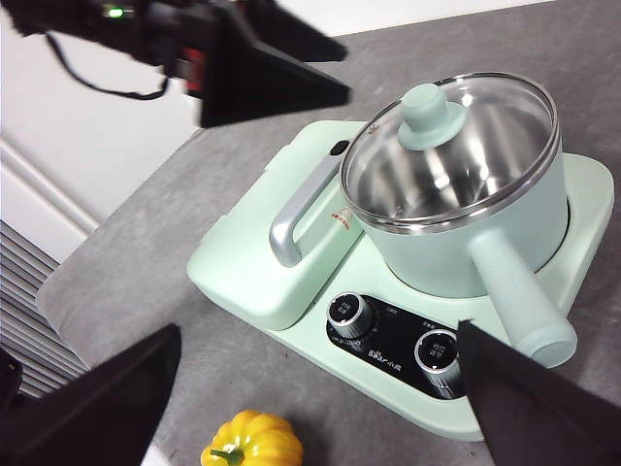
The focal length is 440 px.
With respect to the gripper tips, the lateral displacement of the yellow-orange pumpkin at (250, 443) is 52 millimeters left.
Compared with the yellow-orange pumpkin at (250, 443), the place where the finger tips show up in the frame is higher.
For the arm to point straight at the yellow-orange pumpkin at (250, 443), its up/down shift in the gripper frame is 201 millimeters down.
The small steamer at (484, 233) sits 184 millimeters from the gripper's fingertips.
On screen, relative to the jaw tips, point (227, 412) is lower.
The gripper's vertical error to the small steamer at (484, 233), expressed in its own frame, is 28 millimeters down.
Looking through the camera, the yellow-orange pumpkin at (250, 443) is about 337 millimeters away.
